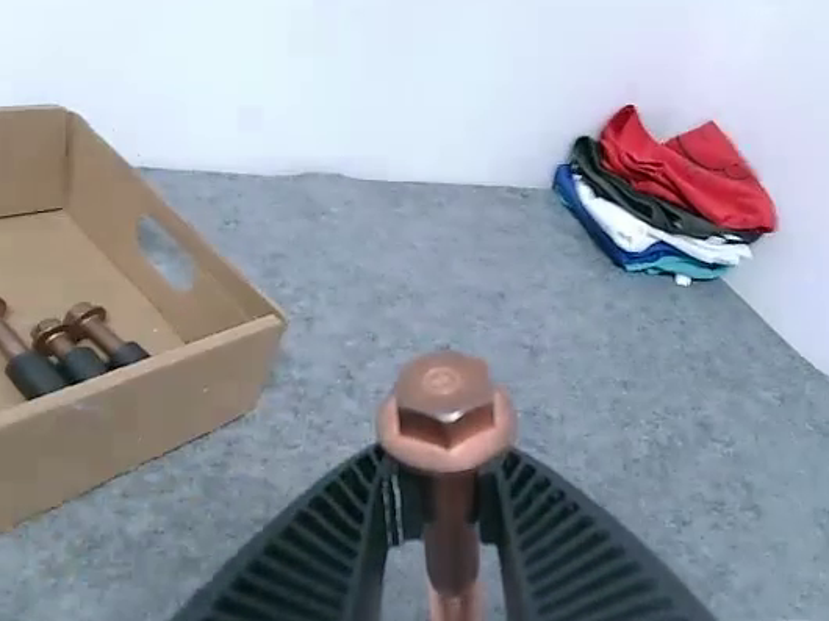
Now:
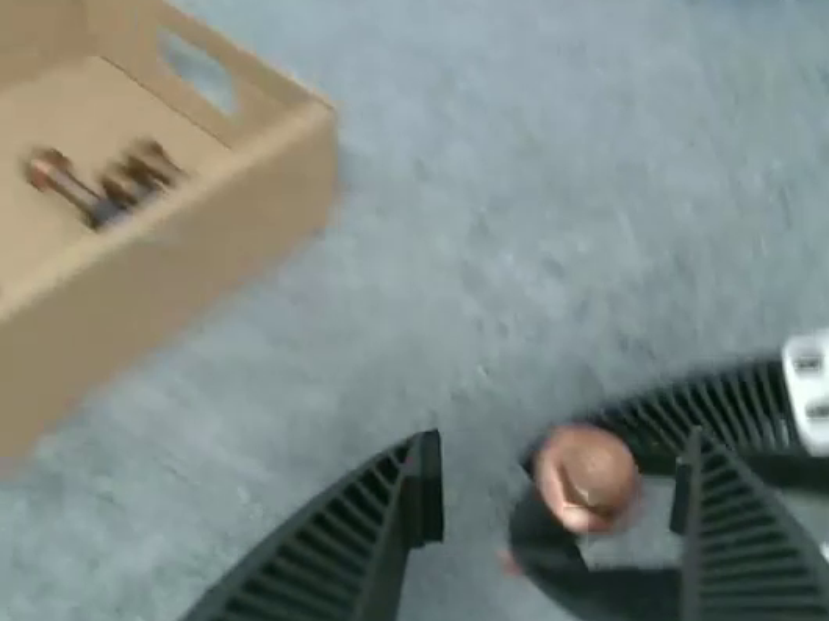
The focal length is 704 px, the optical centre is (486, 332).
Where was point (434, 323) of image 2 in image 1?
hidden
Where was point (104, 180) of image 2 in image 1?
[37, 334]
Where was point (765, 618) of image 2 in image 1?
on the gripper
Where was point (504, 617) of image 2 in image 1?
out of view
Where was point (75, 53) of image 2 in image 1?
[47, 211]
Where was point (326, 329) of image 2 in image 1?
[219, 519]
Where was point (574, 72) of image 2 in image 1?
[499, 319]
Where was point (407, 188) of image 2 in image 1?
[330, 394]
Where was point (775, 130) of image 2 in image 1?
[661, 404]
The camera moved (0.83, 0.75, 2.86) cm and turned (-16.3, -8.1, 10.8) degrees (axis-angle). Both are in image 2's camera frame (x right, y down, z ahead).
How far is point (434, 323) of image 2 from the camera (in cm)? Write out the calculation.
In image 1: hidden, so can't triangulate
Depth ~ 33.3 cm
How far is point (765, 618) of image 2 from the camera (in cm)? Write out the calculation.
In image 1: it moves with the camera, so can't triangulate
Depth ~ 7.9 cm
